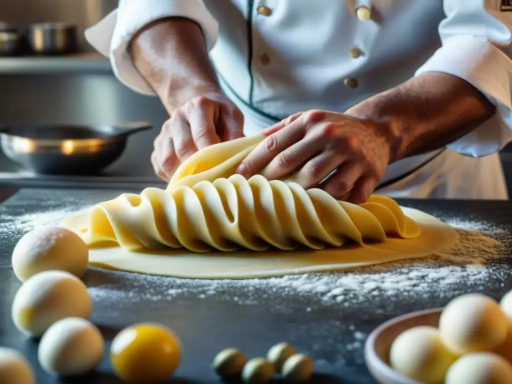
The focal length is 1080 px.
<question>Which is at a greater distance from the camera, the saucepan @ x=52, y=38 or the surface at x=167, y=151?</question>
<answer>the saucepan @ x=52, y=38</answer>
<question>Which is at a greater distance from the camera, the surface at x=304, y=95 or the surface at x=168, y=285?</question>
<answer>the surface at x=304, y=95</answer>
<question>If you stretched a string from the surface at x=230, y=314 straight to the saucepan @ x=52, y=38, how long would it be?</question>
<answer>2.29m</answer>
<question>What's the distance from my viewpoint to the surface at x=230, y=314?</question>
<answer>1.53m</answer>
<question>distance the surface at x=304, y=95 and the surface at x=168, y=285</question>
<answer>0.85m</answer>
